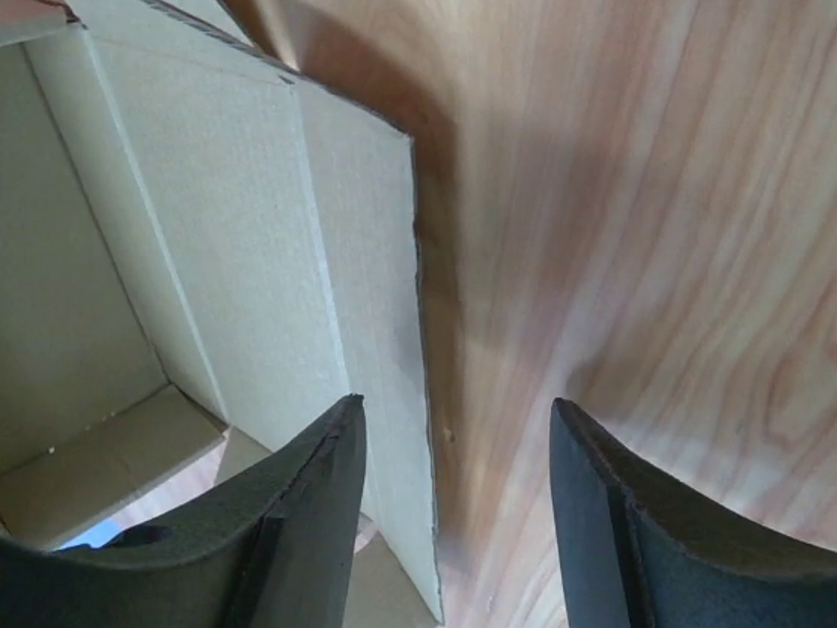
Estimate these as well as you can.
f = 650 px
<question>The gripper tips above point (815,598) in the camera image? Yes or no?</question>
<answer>Yes</answer>
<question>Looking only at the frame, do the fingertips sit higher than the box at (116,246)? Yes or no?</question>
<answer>No</answer>
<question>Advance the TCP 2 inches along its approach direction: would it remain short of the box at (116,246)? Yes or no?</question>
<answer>Yes</answer>
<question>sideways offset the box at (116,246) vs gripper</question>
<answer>14.2 centimeters to the left</answer>
